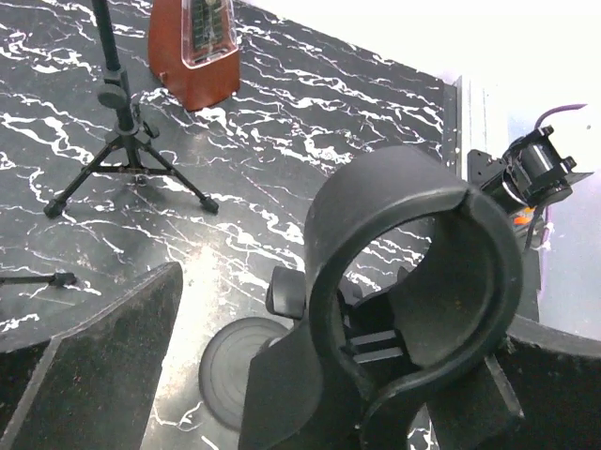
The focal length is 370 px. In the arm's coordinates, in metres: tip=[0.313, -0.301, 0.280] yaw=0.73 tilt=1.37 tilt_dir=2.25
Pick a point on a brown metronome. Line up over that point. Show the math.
Brown metronome: pixel (192, 47)
Spot straight below the gripper: (230, 363)
Gap right in the picture ≈ -0.084 m
Gap up in the picture ≈ 0.345 m
Picture right, in the arm's axes = (cos(yaw), sin(yaw)) = (cos(0.73), sin(0.73)) = (0.745, 0.667)
Picture up, in the arm's axes = (-sin(yaw), cos(yaw)) = (-0.667, 0.745)
Move = gap right * picture right + gap up * picture up = -0.084 * (0.745, 0.667) + 0.345 * (-0.667, 0.745) = (-0.293, 0.201) m
Goal = tip + move = (0.313, -0.301) + (-0.293, 0.201) = (0.020, -0.100) m
Distance to move = sqrt((-0.293)^2 + 0.201^2) = 0.355 m
Already lined up (within 0.02 m)? 0.355 >= 0.02, so no
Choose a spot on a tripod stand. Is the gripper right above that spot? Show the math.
Tripod stand: pixel (132, 135)
Spot straight below the gripper: (230, 363)
Gap right in the picture ≈ -0.121 m
Gap up in the picture ≈ 0.197 m
Picture right, in the arm's axes = (cos(yaw), sin(yaw)) = (cos(0.73), sin(0.73)) = (0.745, 0.667)
Picture up, in the arm's axes = (-sin(yaw), cos(yaw)) = (-0.667, 0.745)
Move = gap right * picture right + gap up * picture up = -0.121 * (0.745, 0.667) + 0.197 * (-0.667, 0.745) = (-0.222, 0.066) m
Goal = tip + move = (0.313, -0.301) + (-0.222, 0.066) = (0.091, -0.235) m
Distance to move = sqrt((-0.222)^2 + 0.066^2) = 0.232 m
Lined up (within 0.02 m)? 0.232 >= 0.02, so no
